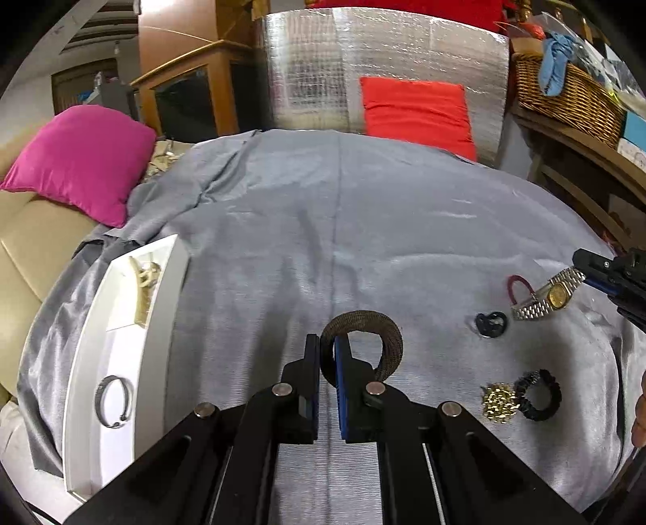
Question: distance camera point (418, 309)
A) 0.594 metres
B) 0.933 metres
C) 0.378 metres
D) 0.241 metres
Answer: D) 0.241 metres

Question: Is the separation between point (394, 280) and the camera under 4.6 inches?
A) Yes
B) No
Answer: B) No

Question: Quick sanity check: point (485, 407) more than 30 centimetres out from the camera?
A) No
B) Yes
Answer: A) No

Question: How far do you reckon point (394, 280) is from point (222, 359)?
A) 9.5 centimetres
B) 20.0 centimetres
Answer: B) 20.0 centimetres

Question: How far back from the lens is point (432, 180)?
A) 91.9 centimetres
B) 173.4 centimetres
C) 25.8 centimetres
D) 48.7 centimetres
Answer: D) 48.7 centimetres

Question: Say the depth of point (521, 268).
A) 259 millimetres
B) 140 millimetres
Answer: A) 259 millimetres

